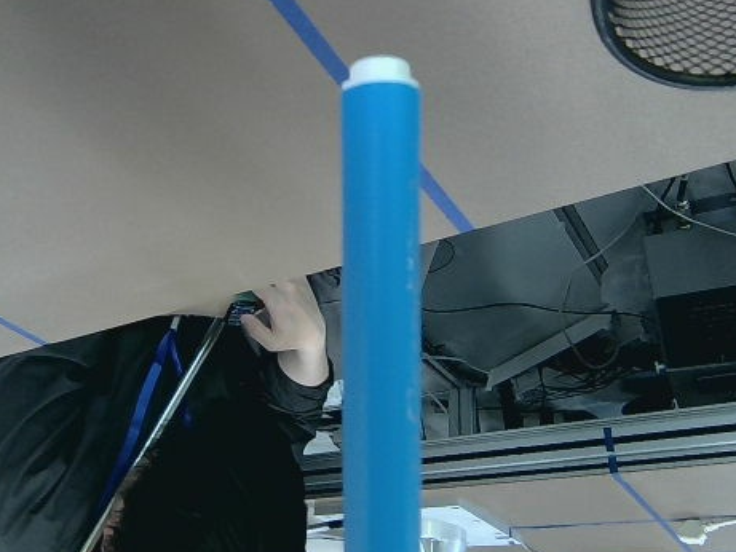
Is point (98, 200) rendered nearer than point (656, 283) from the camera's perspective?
Yes

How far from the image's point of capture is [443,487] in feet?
3.515

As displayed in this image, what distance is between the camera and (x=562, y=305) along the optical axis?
79.31 inches

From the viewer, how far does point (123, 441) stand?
0.879 metres

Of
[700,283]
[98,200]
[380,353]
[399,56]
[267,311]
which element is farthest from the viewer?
[700,283]

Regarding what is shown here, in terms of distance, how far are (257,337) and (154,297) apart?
410 millimetres

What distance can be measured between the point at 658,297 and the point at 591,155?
115.4 centimetres

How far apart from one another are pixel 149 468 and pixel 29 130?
0.484 meters

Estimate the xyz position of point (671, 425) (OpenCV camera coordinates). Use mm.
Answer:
(374, 185, 945)

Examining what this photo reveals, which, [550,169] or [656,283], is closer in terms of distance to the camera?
[550,169]

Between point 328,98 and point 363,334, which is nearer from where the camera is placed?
point 363,334

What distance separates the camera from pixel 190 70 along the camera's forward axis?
14.48 inches

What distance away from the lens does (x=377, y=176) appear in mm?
112

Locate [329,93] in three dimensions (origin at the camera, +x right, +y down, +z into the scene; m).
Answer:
(-0.020, -0.094, 0.377)

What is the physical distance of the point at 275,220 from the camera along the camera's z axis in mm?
476

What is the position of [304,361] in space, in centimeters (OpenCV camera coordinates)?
(-8.9, 11.9, 102.5)

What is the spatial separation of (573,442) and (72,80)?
2.691ft

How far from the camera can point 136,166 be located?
17.13 inches

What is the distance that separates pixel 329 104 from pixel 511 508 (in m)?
0.891

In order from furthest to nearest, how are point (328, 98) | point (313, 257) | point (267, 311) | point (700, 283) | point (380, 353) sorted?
point (700, 283), point (267, 311), point (313, 257), point (328, 98), point (380, 353)

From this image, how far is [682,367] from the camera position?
4.524ft

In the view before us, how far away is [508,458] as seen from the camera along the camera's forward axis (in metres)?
1.036

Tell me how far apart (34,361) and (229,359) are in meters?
0.309
